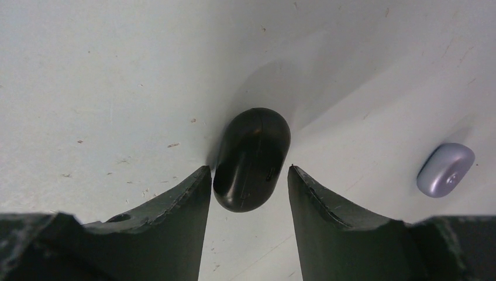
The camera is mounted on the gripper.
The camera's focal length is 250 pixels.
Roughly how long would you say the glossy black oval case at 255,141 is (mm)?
62 millimetres

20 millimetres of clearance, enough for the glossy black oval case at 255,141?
nope

